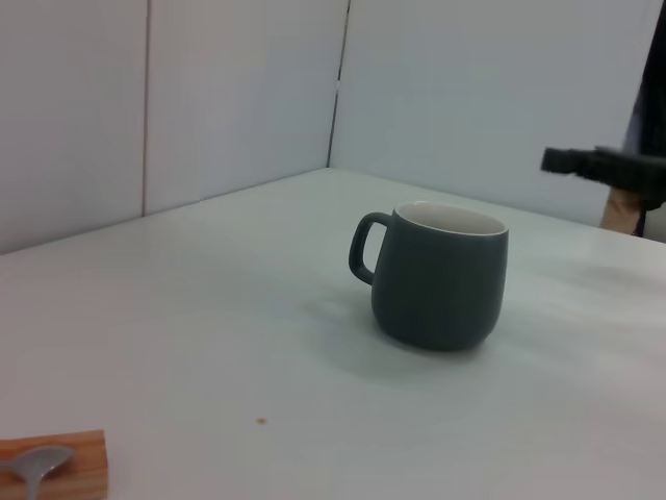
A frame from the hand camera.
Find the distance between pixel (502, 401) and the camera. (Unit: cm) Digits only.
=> 39.8
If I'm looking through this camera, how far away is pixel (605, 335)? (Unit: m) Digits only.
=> 0.516
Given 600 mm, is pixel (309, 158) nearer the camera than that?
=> no
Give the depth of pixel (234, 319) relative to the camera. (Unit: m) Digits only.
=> 0.460
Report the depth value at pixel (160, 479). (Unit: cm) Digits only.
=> 29.5
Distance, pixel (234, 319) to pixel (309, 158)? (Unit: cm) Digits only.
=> 52.4
